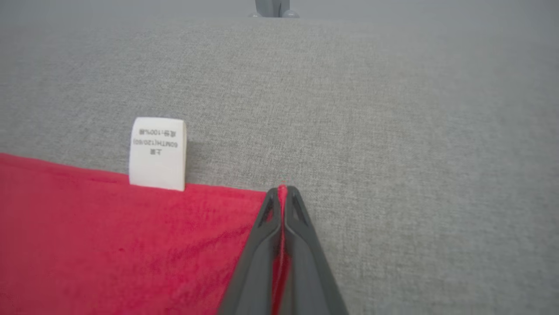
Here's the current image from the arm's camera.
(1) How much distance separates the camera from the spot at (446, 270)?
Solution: 8 cm
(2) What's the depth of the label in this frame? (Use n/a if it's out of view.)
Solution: 9 cm
